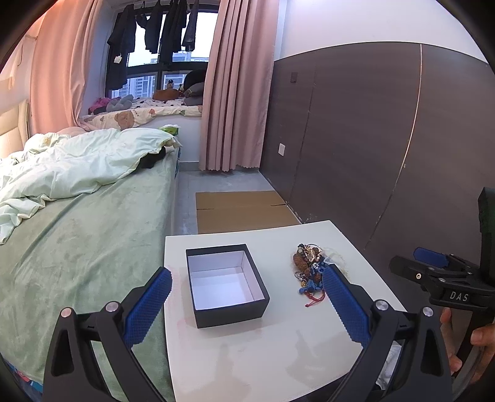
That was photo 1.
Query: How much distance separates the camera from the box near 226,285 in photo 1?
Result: ~0.316 m
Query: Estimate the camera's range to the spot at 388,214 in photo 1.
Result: ~0.631 m
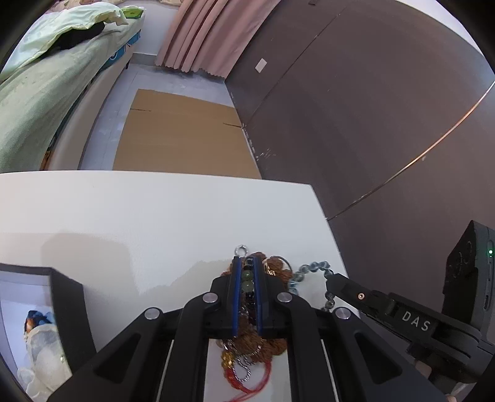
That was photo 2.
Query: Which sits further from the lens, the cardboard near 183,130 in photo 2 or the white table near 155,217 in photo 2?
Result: The cardboard
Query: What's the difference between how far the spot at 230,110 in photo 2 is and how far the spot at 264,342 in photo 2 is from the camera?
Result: ~1.042 m
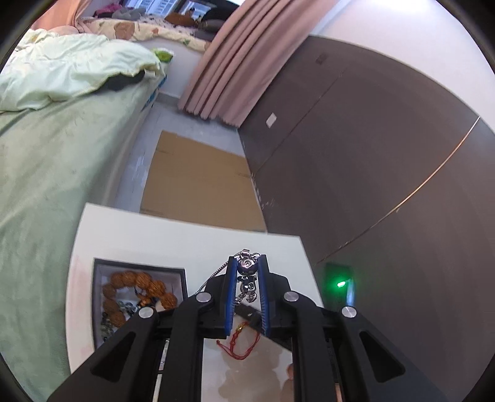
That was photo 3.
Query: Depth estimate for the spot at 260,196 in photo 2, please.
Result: ~0.224 m
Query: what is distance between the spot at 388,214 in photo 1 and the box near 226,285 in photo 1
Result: ~0.707 m
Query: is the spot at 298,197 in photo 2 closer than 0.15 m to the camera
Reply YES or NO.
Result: NO
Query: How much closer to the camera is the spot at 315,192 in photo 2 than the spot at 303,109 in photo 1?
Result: 0.447 m
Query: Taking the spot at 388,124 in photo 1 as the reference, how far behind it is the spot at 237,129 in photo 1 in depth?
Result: ~1.040 m
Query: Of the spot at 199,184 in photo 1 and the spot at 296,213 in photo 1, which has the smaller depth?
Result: The spot at 296,213 in photo 1
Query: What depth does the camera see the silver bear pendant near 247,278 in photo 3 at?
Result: ~0.113 m
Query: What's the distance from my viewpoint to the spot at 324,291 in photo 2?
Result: ~0.202 m
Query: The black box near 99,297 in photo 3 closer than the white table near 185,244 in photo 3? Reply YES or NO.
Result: YES
